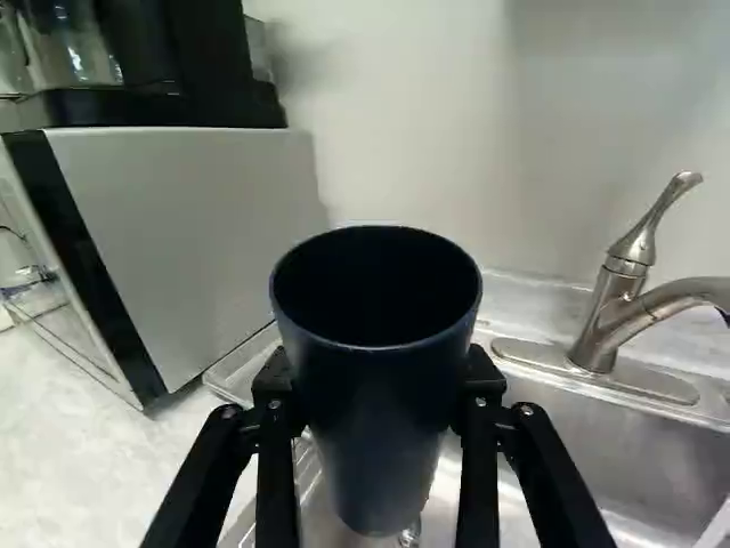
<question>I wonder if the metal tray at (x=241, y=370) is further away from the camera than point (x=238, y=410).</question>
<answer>Yes</answer>
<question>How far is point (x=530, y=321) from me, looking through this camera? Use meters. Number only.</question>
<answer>0.483</answer>
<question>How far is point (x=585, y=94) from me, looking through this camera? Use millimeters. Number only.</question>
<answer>354</answer>
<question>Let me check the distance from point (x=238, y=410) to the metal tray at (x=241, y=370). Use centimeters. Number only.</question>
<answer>32.4</answer>
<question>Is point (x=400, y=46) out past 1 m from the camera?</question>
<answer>No</answer>
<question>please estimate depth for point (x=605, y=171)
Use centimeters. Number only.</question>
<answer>37.9</answer>
